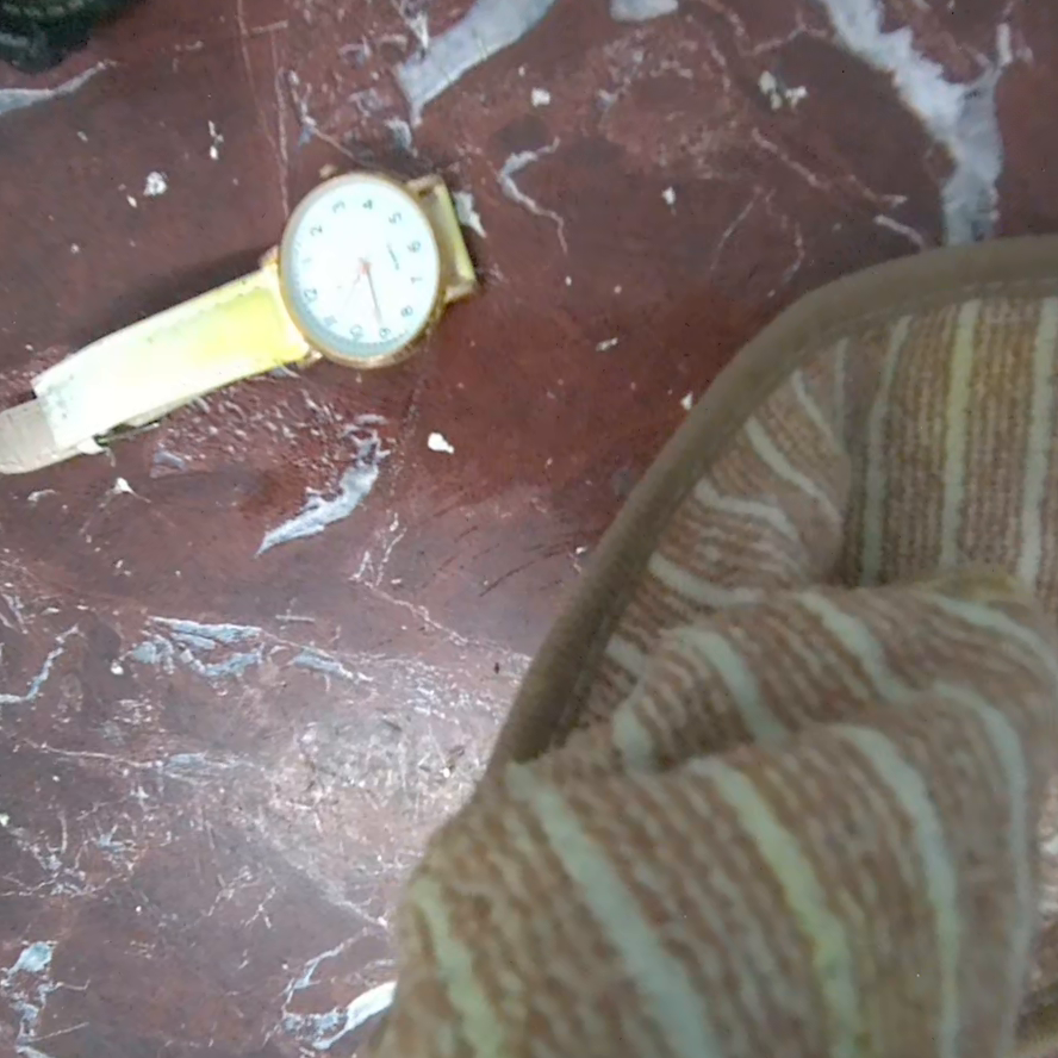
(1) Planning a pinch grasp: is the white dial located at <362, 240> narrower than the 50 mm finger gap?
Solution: yes
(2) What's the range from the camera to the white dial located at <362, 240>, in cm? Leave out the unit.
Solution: 14.6
